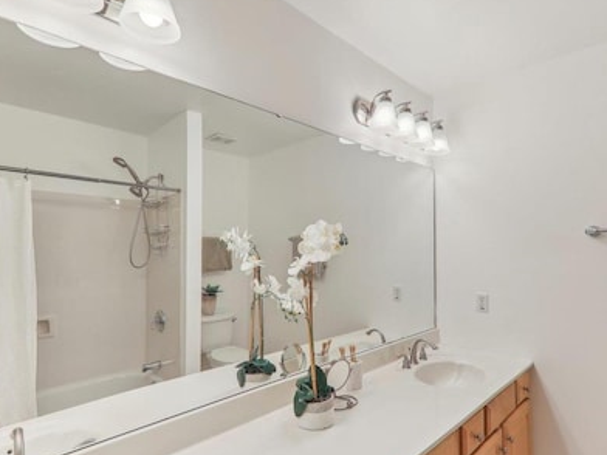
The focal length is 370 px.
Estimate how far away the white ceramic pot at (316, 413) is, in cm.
123.3
